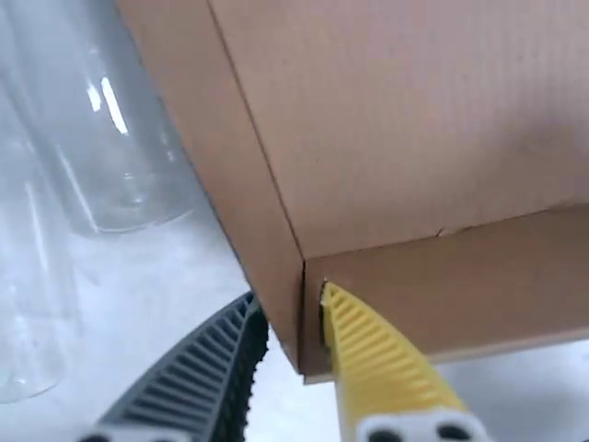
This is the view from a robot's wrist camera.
1. For this image, is the camera closer to the point at column 443, row 216 or not, when compared with the point at column 536, row 52? Answer yes or no.
No.
2. For this image, is the camera closer to the point at column 349, row 127 or not, when compared with the point at column 52, row 34? Answer yes or no.
No.
3. What's the range from the camera to the point at column 45, row 114? (in m) Roughly is fine. Leave out the unit.
0.14
4. how far away is the point at column 21, row 68 from the camera in this shot
(in m) Roughly is fine. Leave out the unit.
0.13
5. What's the distance between the point at column 443, row 216 and the point at column 349, row 127? (in m) Roughly is fine. Leave out the unit.
0.05
6. Need depth of the point at column 146, row 165 from the camera. (in m) Roughly is fine. Leave out the unit.
0.15
